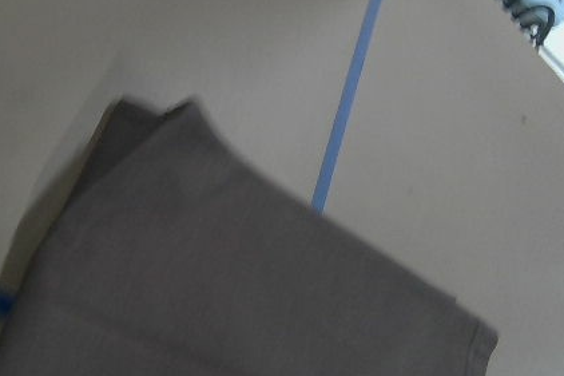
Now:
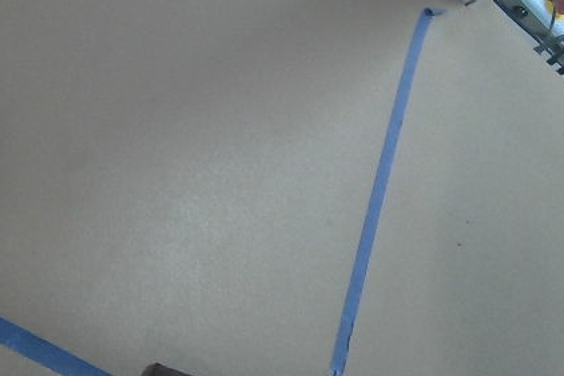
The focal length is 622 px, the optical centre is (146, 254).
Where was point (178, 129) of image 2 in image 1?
[135, 67]
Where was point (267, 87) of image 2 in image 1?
[230, 24]
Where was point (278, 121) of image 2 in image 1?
[240, 62]
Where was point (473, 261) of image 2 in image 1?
[421, 213]
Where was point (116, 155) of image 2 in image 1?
[69, 95]
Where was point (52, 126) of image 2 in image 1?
out of view
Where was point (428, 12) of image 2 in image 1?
out of view
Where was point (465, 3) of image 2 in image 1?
out of view
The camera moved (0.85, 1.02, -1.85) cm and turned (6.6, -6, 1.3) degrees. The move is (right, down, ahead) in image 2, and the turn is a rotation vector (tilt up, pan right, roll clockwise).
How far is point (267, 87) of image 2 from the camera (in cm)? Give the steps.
In image 1: (230, 24)
Lens distortion: small
Corrected for the turn = (230, 24) rotated by (-6.6, 6, -1.3) degrees = (289, 96)
Shift in x = 289 − 267 = 22 px
Pixels from centre = 289 − 146 = 143 px
Depth = (focal length × move right − pixels from centre × move ahead) / shift = (622 × 0.85 − 143 × (-1.85)) / 22 = (528.7 − (-264.55)) / 22 = 793.25 / 22 = 36.1 cm
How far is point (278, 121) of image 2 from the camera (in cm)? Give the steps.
In image 1: (240, 62)
Lens distortion: small
Corrected for the turn = (240, 62) rotated by (-6.6, 6, -1.3) degrees = (301, 132)
Shift in x = 301 − 278 = 23 px
Pixels from centre = 301 − 146 = 155 px
Depth = (focal length × move right − pixels from centre × move ahead) / shift = (622 × 0.85 − 155 × (-1.85)) / 23 = (528.7 − (-286.75)) / 23 = 815.45 / 23 = 35.5 cm
